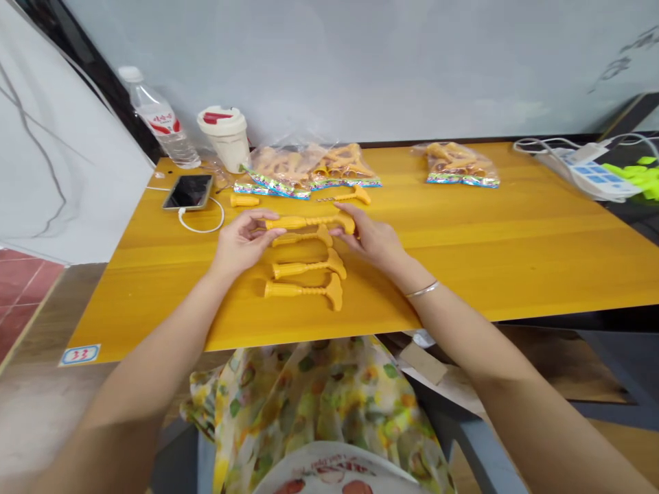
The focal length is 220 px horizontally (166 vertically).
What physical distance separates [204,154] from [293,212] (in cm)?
32.6

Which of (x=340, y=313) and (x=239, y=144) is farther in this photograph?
(x=239, y=144)

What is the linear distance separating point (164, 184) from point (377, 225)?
1.572ft

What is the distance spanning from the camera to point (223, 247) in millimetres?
271

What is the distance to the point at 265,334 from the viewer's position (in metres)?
0.294

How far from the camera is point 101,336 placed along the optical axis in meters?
0.279

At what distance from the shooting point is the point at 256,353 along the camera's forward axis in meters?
0.465

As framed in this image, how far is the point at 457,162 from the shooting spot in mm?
520

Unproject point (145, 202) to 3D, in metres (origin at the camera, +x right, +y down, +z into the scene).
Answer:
(-0.378, -0.120, 0.407)

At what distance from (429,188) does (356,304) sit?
0.389 metres

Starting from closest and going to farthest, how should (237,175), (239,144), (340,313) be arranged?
(340,313) < (239,144) < (237,175)

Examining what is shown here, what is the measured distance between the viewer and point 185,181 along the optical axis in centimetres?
54.4

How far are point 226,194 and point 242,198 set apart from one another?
70mm

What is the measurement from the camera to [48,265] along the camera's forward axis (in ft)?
3.750

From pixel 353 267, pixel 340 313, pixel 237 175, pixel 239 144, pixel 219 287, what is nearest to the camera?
pixel 219 287

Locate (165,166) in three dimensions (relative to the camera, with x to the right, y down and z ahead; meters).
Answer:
(-0.404, -0.261, 0.494)

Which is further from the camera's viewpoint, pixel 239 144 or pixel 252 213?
pixel 239 144

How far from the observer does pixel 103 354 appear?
0.269 meters

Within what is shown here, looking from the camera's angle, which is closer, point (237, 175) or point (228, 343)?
point (228, 343)

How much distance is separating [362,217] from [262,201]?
0.855ft

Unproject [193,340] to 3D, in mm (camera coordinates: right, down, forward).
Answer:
(-168, 152, 252)

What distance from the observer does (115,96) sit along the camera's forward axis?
374 millimetres

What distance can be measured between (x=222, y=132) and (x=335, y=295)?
43.2cm
